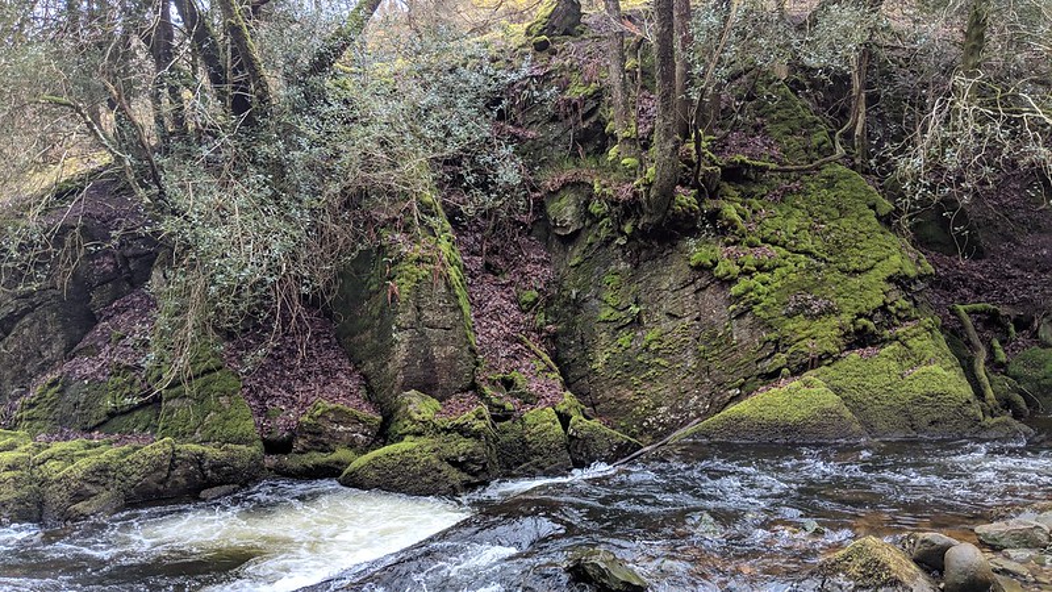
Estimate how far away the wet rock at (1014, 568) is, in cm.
482.6
